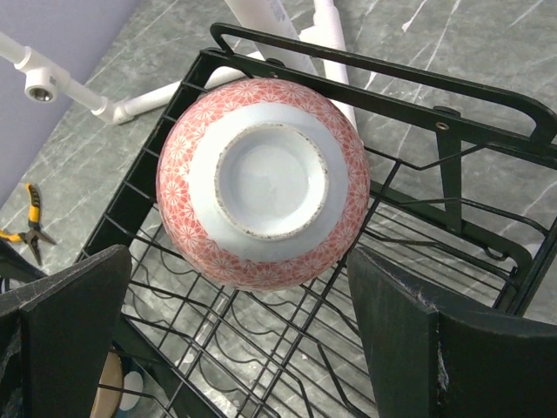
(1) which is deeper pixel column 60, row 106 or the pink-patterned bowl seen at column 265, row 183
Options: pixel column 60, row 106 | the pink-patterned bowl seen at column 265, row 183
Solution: pixel column 60, row 106
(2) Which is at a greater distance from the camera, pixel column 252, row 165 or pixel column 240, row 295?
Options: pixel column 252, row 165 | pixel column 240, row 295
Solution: pixel column 240, row 295
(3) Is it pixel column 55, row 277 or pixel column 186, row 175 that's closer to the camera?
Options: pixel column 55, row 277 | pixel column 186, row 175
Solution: pixel column 55, row 277
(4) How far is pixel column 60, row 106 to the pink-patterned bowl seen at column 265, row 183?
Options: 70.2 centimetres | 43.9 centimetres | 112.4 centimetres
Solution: 70.2 centimetres
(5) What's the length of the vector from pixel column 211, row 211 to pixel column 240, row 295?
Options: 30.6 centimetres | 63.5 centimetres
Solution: 30.6 centimetres
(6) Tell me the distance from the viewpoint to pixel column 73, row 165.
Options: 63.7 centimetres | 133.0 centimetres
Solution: 63.7 centimetres
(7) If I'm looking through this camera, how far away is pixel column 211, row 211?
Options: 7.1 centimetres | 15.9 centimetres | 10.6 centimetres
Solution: 15.9 centimetres
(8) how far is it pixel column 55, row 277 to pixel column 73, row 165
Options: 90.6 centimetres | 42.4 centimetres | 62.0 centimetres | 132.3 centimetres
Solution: 62.0 centimetres
